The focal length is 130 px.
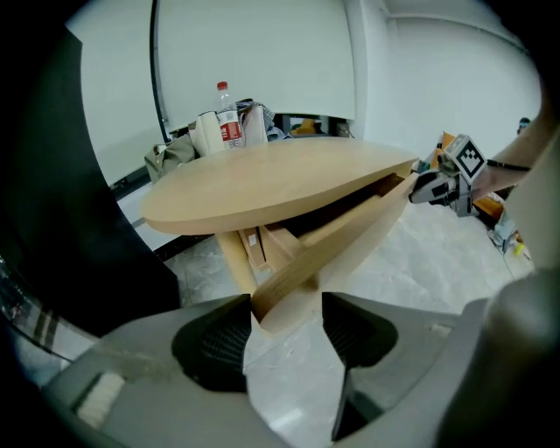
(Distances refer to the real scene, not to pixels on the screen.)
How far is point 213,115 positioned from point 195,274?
74.6cm

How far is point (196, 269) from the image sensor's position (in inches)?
22.08

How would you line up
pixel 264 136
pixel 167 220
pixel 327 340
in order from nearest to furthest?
pixel 167 220
pixel 327 340
pixel 264 136

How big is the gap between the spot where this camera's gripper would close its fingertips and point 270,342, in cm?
38.9

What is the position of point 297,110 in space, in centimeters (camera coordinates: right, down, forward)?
(9.7, -90.4, 81.8)

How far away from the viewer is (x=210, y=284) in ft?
1.64

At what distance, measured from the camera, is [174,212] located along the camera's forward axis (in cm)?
9.8

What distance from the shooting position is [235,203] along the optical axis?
0.319ft

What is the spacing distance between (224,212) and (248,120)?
0.66 m

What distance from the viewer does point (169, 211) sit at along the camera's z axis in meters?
0.10

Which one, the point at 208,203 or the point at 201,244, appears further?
the point at 201,244

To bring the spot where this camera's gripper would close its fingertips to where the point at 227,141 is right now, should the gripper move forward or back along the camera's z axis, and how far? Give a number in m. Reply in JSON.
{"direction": "forward", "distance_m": 0.242}

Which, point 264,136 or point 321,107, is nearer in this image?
point 264,136

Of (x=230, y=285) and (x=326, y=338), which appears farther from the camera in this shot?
(x=230, y=285)

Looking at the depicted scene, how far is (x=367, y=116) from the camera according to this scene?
1.01m

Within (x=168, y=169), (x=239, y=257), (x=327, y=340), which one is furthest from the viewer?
(x=168, y=169)

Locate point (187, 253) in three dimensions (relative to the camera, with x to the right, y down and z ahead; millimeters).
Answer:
(-550, 148, 644)

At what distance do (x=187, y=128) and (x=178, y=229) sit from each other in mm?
889

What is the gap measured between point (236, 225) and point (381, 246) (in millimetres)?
750

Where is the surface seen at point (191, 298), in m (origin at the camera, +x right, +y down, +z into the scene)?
(-0.393, 0.302, 0.448)

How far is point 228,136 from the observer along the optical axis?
343mm

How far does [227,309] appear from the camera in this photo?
0.06 m

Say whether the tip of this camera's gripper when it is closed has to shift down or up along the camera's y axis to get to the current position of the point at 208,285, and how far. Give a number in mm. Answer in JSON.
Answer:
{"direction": "down", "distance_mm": 200}

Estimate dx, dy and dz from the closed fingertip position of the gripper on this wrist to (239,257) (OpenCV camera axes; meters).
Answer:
(-0.075, -0.008, 0.077)

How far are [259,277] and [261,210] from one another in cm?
48.6

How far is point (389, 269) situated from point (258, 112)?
92.6 cm

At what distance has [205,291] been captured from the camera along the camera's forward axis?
18.74 inches
